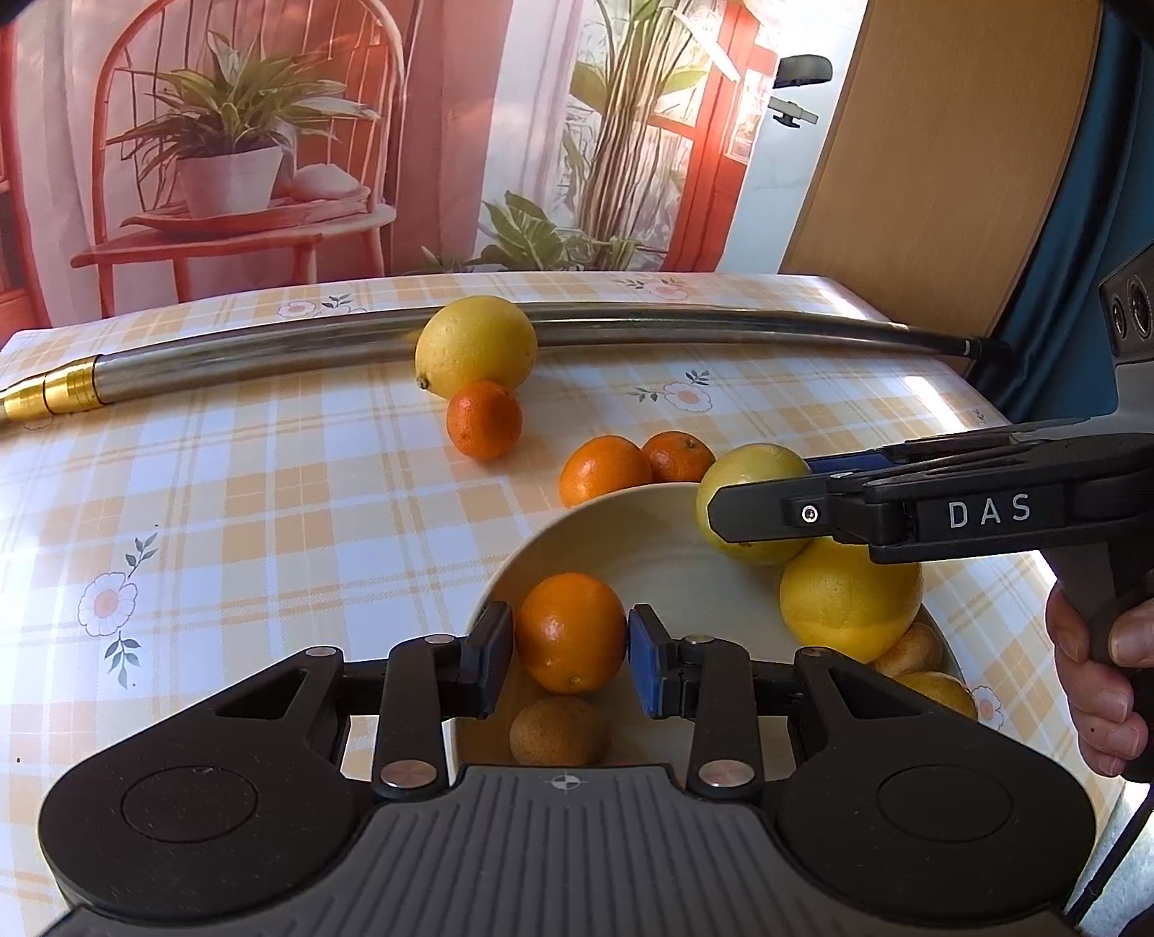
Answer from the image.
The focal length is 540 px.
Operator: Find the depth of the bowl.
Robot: 21.0 cm.
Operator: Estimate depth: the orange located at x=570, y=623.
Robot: 13.9 cm.
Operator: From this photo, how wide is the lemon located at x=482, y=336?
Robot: 5.9 cm.
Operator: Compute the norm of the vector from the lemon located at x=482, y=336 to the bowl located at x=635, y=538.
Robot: 11.6 cm.
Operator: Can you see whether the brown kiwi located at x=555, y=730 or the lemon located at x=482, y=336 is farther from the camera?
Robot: The lemon.
